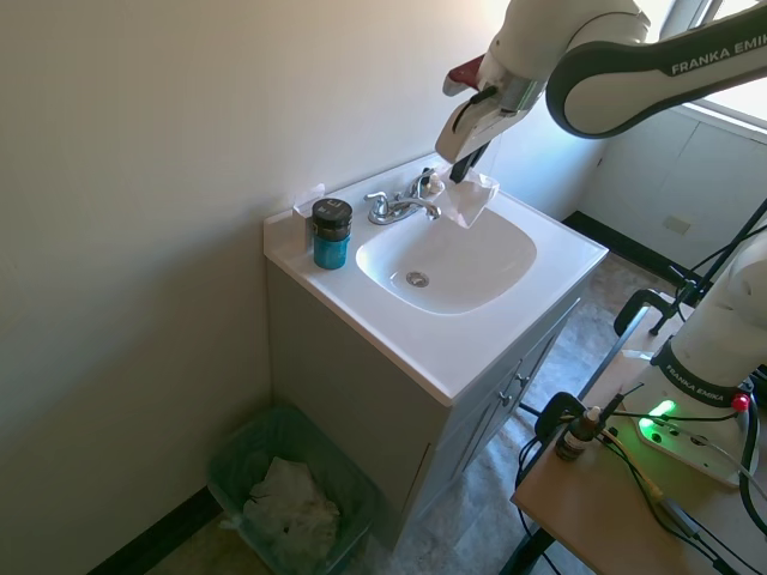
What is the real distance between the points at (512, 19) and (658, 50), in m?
0.167
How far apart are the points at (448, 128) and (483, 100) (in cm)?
5.4
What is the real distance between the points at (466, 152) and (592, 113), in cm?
19.4
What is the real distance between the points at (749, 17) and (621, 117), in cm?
12.1
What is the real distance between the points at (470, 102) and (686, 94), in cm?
22.5
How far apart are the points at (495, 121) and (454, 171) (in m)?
0.117
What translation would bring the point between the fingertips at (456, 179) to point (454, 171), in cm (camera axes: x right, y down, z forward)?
-0.5, -0.7, -2.1
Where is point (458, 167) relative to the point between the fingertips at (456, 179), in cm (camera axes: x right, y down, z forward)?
-0.2, -1.1, -3.5
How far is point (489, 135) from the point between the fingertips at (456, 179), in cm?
11.4
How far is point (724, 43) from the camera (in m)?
0.418
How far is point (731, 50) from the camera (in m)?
0.420
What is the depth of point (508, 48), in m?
0.553
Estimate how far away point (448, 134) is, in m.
0.607
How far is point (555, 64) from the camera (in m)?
0.563
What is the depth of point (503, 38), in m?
0.554
